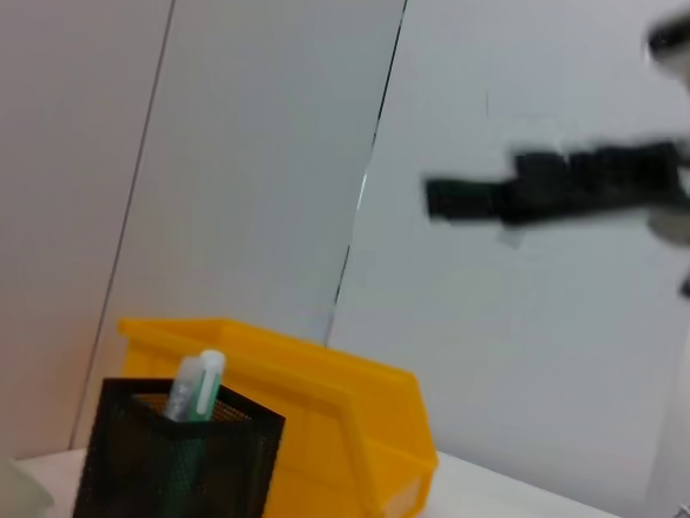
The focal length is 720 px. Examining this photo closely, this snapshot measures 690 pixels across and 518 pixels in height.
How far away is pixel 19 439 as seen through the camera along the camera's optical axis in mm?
528

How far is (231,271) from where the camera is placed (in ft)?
2.360

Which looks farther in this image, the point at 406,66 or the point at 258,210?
the point at 406,66

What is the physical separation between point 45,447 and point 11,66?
28.5 cm

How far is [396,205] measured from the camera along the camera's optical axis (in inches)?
36.25

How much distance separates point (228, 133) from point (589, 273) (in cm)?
43.8

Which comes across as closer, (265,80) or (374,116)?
(265,80)

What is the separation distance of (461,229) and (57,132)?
1.711ft

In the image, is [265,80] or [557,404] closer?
[265,80]

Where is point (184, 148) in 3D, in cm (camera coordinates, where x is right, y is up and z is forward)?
(-13.8, 9.5, 61.4)

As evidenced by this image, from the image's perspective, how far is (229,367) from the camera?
0.477 meters

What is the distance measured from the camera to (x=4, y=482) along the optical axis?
0.367 metres

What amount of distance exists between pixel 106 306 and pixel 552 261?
1.669ft

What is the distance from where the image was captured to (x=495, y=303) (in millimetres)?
865

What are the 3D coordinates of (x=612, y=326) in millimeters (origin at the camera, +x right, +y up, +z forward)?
(298, -75, 814)

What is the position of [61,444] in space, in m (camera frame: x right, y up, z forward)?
(-0.223, -0.146, 0.567)

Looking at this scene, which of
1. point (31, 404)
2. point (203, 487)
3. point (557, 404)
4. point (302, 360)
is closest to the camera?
point (203, 487)

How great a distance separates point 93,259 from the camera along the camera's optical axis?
551 millimetres

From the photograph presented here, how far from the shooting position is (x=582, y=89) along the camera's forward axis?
839mm

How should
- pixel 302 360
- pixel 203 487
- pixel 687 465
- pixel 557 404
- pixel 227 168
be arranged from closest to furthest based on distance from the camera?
pixel 203 487 → pixel 302 360 → pixel 227 168 → pixel 557 404 → pixel 687 465

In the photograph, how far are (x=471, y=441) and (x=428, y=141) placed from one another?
0.372 metres

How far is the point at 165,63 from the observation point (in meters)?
0.573

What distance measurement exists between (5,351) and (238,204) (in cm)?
27.0
